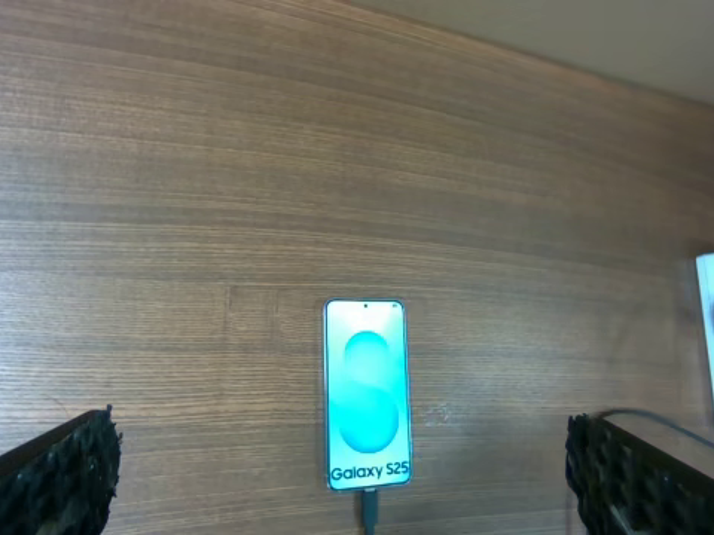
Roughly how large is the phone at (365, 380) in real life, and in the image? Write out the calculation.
Actual size ≈ 14.4 cm
Endpoints: (362, 301), (370, 486)
Size in the image = √((370 - 362)² + (486 - 301)²) = 185 px
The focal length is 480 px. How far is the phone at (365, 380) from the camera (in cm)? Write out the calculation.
Distance = focal length · actual size / size in the image = 480 · 14.4 / 185 = 37.4 cm
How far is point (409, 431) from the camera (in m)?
0.391
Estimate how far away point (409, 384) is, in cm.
40.6
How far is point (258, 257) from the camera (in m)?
0.383
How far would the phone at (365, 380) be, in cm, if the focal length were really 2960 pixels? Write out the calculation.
Distance = focal length · actual size / size in the image = 2960 · 14.4 / 185 = 230.4 cm
